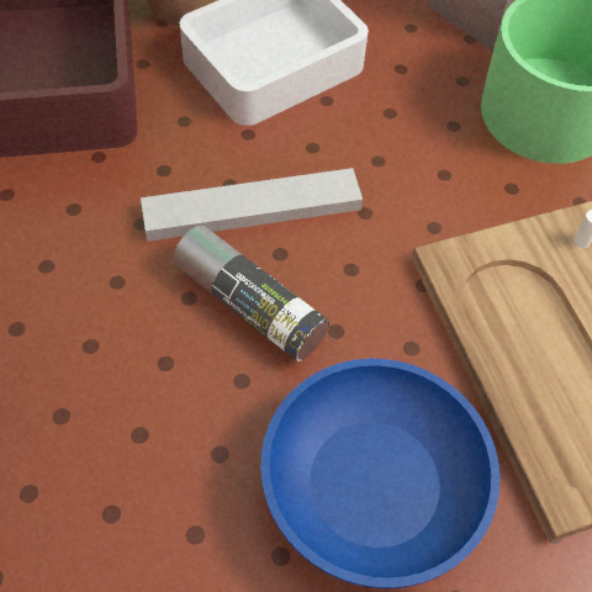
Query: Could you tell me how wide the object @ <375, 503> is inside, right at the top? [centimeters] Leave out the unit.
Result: 7.9
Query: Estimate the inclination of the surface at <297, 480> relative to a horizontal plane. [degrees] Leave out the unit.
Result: 33
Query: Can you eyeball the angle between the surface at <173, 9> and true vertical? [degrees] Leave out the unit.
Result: 13
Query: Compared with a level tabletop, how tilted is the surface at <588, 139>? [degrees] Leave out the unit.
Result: 87
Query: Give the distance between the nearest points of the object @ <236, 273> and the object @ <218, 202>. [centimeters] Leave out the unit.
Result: 0.7
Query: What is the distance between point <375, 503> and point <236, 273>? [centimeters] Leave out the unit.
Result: 10.7
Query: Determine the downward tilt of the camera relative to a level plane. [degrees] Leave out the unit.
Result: 58
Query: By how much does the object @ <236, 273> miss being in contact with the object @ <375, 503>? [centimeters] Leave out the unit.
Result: 1.6
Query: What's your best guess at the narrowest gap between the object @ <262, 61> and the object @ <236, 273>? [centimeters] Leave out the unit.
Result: 7.4
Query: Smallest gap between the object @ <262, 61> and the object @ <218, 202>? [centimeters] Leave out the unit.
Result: 4.2
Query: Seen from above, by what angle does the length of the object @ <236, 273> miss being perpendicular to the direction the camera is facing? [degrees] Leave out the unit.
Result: 41
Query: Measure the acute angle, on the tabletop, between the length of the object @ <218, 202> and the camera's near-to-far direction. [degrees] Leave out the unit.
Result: 75
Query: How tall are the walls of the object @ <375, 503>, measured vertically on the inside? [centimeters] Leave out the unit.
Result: 1.8
